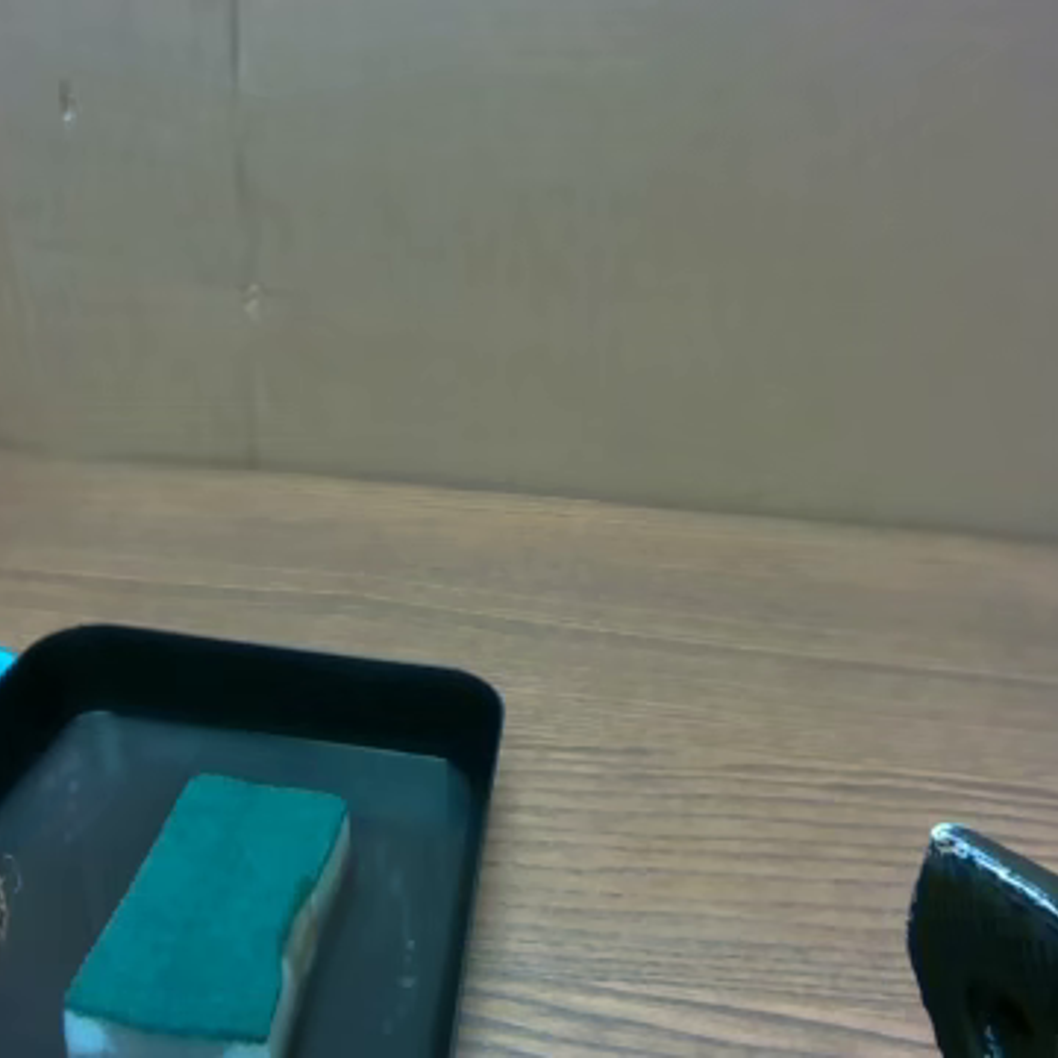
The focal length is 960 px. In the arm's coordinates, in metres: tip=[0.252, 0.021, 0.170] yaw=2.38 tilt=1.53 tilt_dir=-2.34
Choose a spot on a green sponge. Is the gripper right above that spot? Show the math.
Green sponge: at (195, 971)
Where the gripper would land: below the image
Error right in the image: about -0.060 m
Error up in the image: about 0.105 m
Image right, in the arm's axes = (cos(yaw), sin(yaw)) = (cos(2.38), sin(2.38)) = (-0.724, 0.690)
Image up, in the arm's axes = (-sin(yaw), cos(yaw)) = (-0.690, -0.724)
Move = error right * image right + error up * image up = -0.060 * (-0.724, 0.690) + 0.105 * (-0.690, -0.724) = (-0.029, -0.117) m
New position = tip + move = (0.252, 0.021) + (-0.029, -0.117) = (0.223, -0.096) m
Length of the move = sqrt((-0.029)^2 + (-0.117)^2) = 0.121 m
Lined up (within 0.02 m)? 0.121 >= 0.02, so no
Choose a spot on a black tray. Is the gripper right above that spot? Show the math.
Black tray: at (121, 709)
Where the gripper would land: below the image
Error right in the image: about -0.127 m
Error up in the image: about 0.248 m
Image right, in the arm's axes = (cos(yaw), sin(yaw)) = (cos(2.38), sin(2.38)) = (-0.724, 0.690)
Image up, in the arm's axes = (-sin(yaw), cos(yaw)) = (-0.690, -0.724)
Move = error right * image right + error up * image up = -0.127 * (-0.724, 0.690) + 0.248 * (-0.690, -0.724) = (-0.079, -0.267) m
New position = tip + move = (0.252, 0.021) + (-0.079, -0.267) = (0.173, -0.246) m
Length of the move = sqrt((-0.079)^2 + (-0.267)^2) = 0.278 m
Lined up (within 0.02 m)? 0.278 >= 0.02, so no
